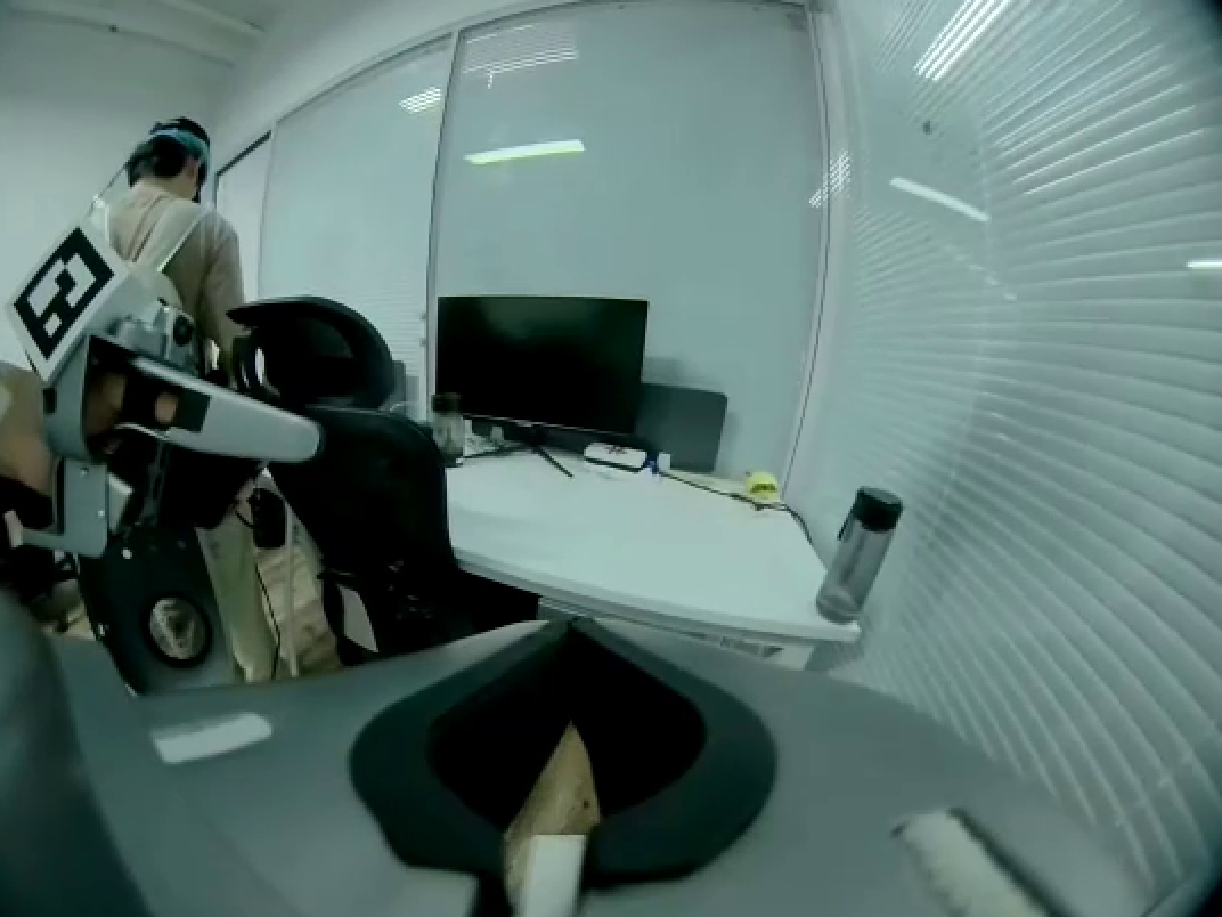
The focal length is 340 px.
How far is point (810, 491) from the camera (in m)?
0.804
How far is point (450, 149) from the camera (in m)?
0.956
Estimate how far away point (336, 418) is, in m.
0.390
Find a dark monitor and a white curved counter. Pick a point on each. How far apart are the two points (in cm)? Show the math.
Dark monitor: at (541, 366), depth ≈ 90.6 cm
White curved counter: at (630, 539), depth ≈ 59.1 cm
Offset across the image ≈ 42.5 cm
Depth offset = 90.6 − 59.1 = 31.5 cm
Total distance = √(offset across the image² + depth offset²) = √(42.5² + 31.5²) = 52.9 cm
